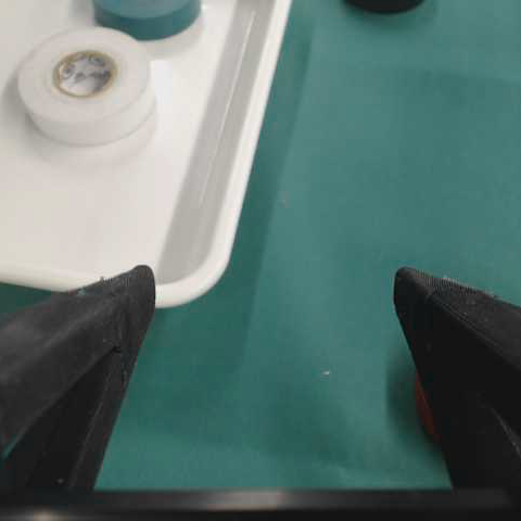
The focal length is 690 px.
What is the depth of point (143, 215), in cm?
37.7
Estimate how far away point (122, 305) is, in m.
0.140
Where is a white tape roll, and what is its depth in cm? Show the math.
Pixel: (85, 81)
Edges: (22, 96), (150, 78)
Span in pixels = sqrt((150 - 22)**2 + (96 - 78)**2) = 129 px
Actual span ~ 7.3 cm
Distance from the camera = focal length * actual span / span in pixels = 690 * 7.3 / 129 = 39.0 cm
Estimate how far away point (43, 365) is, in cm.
10.3
